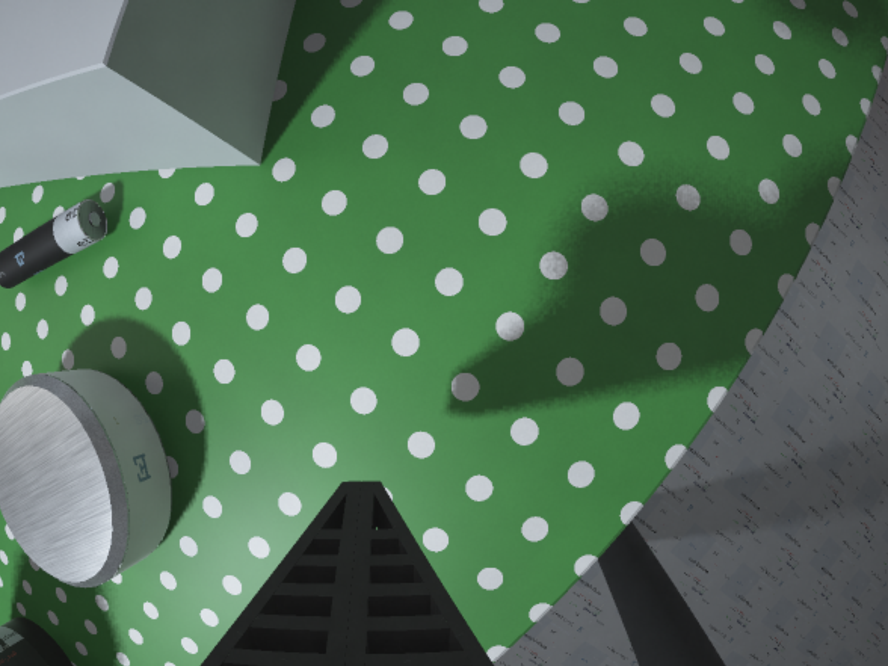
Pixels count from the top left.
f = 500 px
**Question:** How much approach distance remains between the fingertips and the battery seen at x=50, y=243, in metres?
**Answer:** Approximately 0.070 m.

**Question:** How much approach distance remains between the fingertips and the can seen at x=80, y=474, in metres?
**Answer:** Approximately 0.019 m.

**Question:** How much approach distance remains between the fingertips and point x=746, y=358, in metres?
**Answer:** Approximately 0.022 m.

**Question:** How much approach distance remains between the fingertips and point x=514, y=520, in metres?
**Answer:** Approximately 0.020 m.

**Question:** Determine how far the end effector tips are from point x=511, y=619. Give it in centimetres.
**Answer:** roughly 7.9 cm

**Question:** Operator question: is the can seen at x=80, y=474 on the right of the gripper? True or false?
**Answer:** false

